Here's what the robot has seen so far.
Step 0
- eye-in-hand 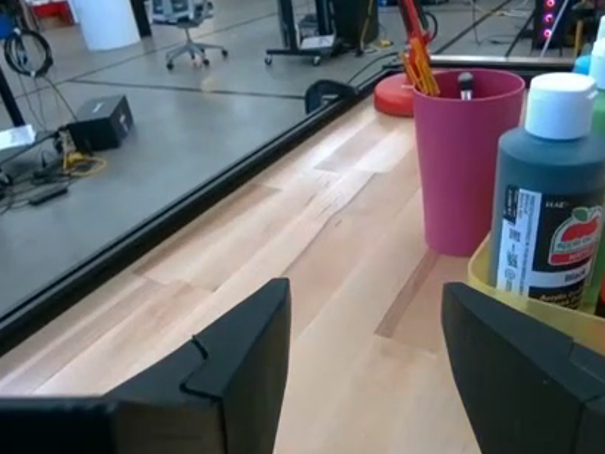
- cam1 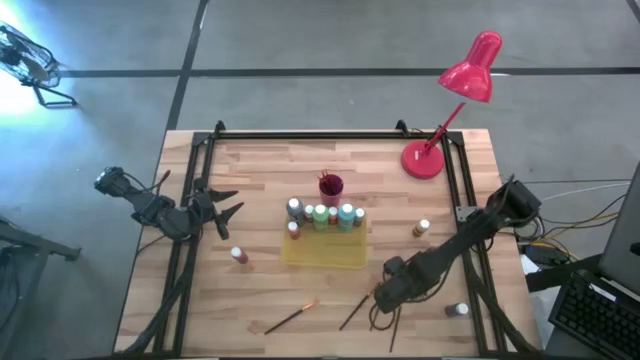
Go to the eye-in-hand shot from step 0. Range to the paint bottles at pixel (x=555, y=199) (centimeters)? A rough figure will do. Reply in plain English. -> Maybe 20cm.
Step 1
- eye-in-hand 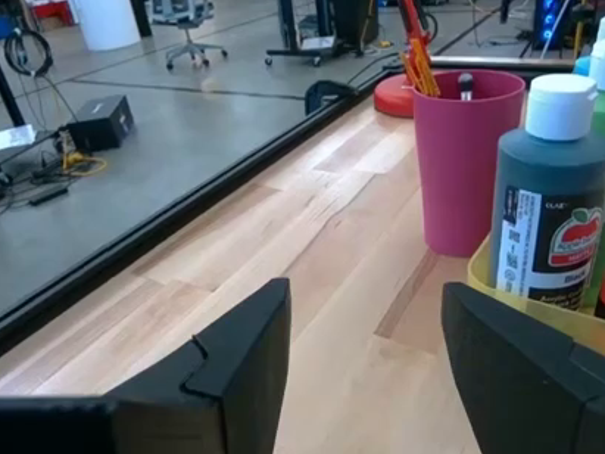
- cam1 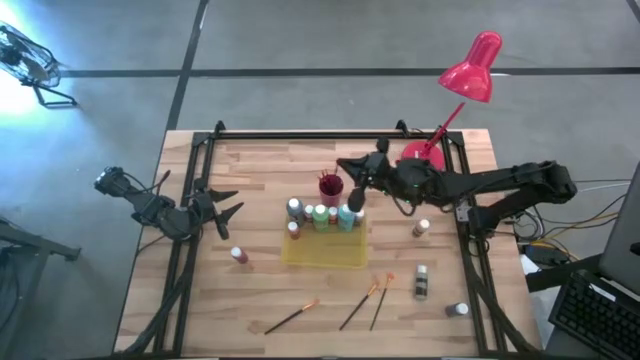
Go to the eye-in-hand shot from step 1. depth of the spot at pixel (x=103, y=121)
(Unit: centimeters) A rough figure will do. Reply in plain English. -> It's roughly 267cm from the lens.
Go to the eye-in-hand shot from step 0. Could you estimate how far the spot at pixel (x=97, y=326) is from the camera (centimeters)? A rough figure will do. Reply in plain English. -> The spot at pixel (x=97, y=326) sits about 36cm away.
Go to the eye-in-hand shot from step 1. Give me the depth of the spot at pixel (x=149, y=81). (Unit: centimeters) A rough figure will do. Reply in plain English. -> Its depth is about 369cm.
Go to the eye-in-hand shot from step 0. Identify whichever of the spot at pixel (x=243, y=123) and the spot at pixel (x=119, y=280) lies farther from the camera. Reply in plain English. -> The spot at pixel (x=243, y=123) lies farther out.
